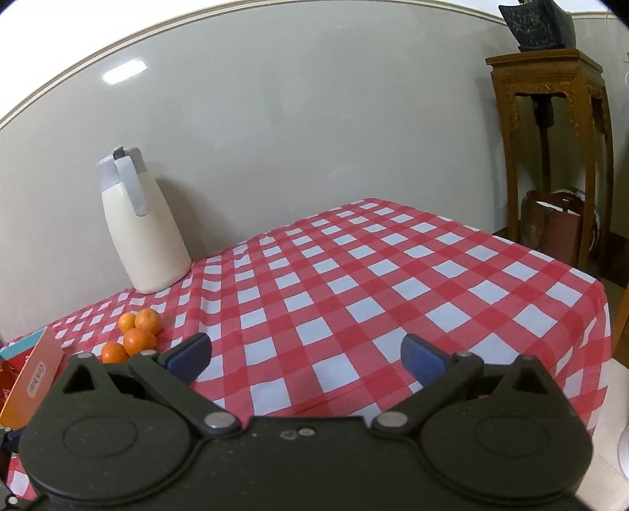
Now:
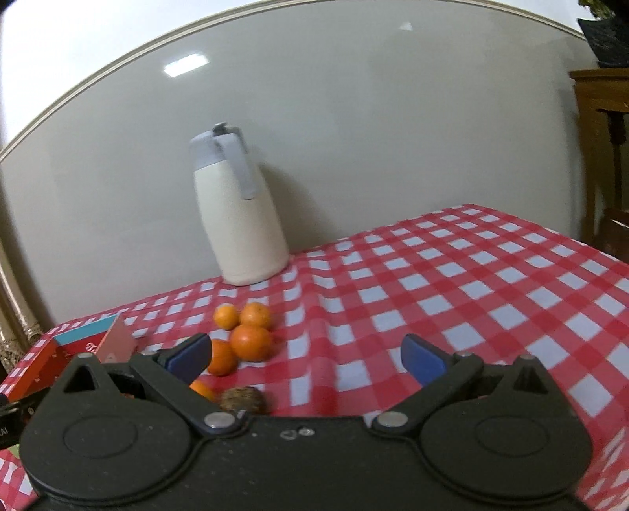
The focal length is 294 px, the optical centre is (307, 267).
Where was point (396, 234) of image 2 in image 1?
[289, 235]
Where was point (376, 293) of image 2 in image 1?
[252, 294]
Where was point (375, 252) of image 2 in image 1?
[264, 254]
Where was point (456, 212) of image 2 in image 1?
[355, 209]
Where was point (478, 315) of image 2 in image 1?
[335, 310]
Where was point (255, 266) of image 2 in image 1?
[158, 275]
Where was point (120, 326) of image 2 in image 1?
[49, 339]
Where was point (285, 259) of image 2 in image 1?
[187, 266]
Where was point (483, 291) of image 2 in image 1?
[348, 286]
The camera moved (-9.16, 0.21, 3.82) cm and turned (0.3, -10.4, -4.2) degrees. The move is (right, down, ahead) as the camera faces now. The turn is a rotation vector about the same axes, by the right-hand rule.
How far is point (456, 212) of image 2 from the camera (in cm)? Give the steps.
Same point in image 1: (355, 209)
Lens distortion: too large to triangulate
Depth ≈ 54.2 cm
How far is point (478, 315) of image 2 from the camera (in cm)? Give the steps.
Same point in image 1: (335, 310)
Lens distortion: too large to triangulate
Depth ≈ 25.7 cm
